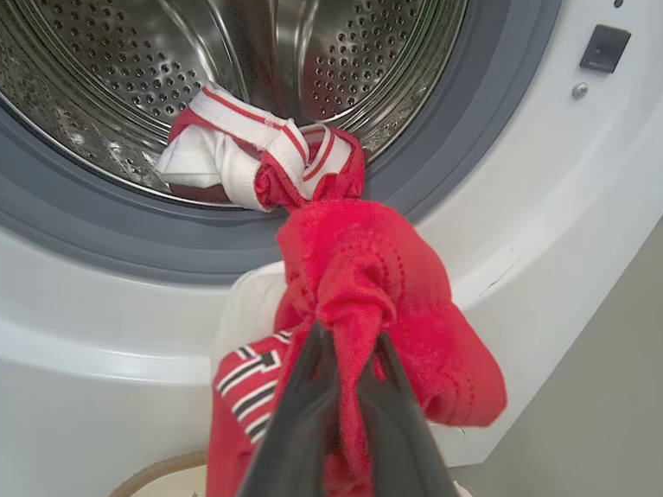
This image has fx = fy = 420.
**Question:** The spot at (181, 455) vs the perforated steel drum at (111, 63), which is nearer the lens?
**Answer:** The spot at (181, 455).

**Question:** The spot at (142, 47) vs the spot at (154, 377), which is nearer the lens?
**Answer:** The spot at (154, 377).

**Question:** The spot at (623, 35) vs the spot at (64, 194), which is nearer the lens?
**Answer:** The spot at (623, 35).

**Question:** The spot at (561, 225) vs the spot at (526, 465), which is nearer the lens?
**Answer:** The spot at (561, 225).

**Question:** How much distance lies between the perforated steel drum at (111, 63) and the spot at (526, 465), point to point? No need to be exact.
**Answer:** 29 inches.

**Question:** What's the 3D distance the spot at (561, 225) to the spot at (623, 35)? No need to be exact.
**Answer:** 4 inches.

